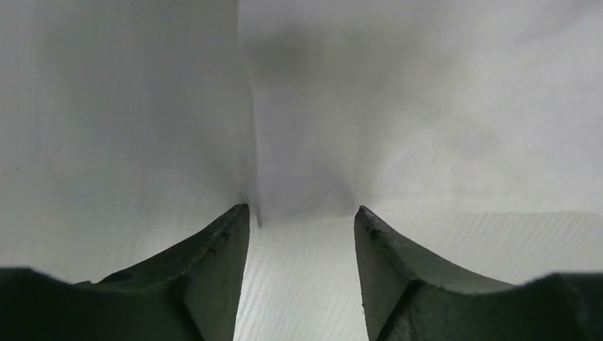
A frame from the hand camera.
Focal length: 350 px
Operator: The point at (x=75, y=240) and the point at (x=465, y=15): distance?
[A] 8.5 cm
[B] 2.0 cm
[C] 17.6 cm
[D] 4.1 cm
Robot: [C]
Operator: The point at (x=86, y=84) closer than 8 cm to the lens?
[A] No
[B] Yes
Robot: [A]
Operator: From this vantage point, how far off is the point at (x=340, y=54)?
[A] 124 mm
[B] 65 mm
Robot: [A]
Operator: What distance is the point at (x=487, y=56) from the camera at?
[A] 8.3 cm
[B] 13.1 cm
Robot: [B]
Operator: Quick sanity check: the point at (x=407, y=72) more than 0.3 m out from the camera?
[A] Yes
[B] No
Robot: [B]
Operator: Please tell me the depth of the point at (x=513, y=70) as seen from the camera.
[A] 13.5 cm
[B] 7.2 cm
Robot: [A]
